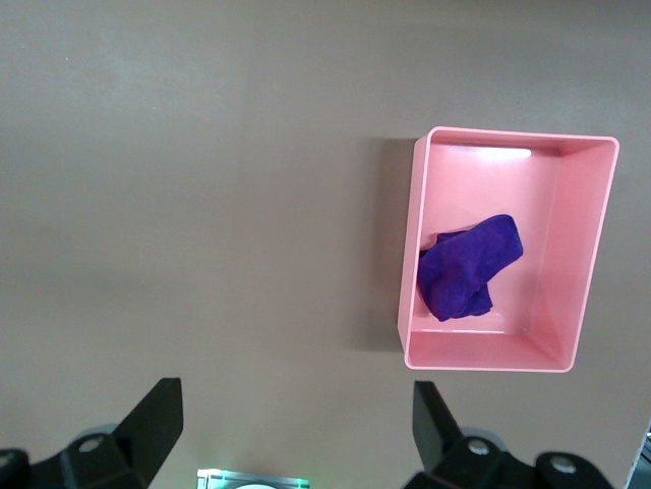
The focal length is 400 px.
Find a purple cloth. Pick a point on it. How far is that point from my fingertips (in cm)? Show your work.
Where the fingertips would meet: at (302, 389), depth ~ 16.4 cm
Purple cloth: at (470, 264), depth ~ 57.0 cm
Ahead = object depth - fingertip depth = 57.0 - 16.4 = 40.6 cm
Right of the fingertips ~ 21.7 cm
Down from the fingertips ~ -3.3 cm
Distance = sqrt(ahead**2 + right**2 + down**2) = sqrt(40.6**2 + 21.7**2 + (-3.3)**2) = 46.2 cm
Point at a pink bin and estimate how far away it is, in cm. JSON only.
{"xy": [412, 274], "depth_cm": 52.8}
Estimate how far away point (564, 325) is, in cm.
56.2
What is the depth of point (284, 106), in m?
0.549
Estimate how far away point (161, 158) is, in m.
0.560
